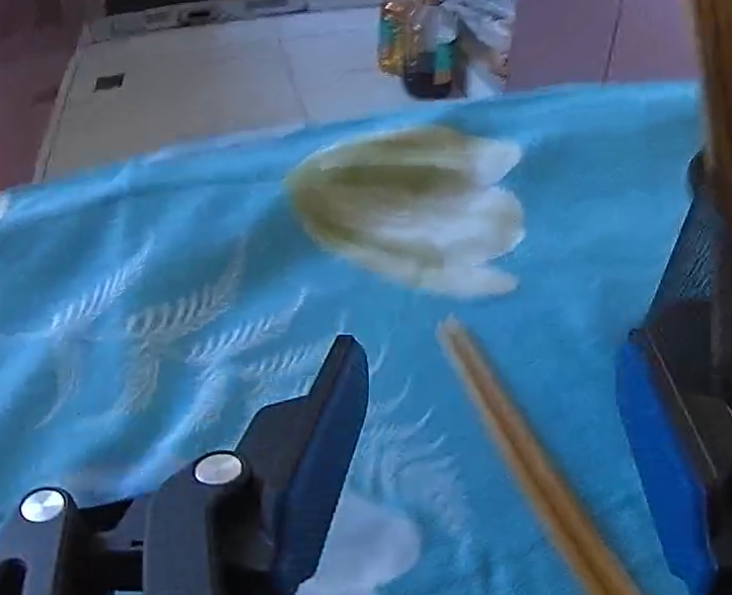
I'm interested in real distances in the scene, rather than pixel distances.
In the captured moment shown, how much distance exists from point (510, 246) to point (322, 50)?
6.378ft

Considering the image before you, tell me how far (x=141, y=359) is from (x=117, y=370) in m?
0.012

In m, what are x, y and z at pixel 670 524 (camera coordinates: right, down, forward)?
(0.040, 0.033, 0.076)

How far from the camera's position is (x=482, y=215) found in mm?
311

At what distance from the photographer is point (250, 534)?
0.076 meters

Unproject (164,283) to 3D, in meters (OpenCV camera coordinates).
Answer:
(-0.090, -0.004, 0.270)

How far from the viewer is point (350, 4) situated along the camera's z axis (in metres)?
2.279

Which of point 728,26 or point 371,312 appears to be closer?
point 728,26

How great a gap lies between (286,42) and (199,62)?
332mm

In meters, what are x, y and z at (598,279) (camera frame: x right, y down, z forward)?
(0.109, -0.007, 0.281)

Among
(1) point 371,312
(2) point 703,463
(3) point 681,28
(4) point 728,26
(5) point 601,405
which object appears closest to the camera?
(2) point 703,463

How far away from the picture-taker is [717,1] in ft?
0.559

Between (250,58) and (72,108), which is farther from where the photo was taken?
(250,58)

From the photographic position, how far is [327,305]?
0.272 m

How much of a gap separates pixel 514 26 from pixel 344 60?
724mm

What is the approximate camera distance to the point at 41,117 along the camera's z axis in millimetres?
1513

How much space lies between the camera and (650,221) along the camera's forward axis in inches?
12.09

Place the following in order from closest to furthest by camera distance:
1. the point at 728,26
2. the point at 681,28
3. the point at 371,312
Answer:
the point at 728,26 → the point at 371,312 → the point at 681,28

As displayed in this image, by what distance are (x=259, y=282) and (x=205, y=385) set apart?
0.190 ft

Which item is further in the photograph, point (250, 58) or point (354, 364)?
point (250, 58)

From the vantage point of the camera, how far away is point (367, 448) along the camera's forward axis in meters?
0.225

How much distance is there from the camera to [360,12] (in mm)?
2257

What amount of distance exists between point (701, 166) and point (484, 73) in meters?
1.605
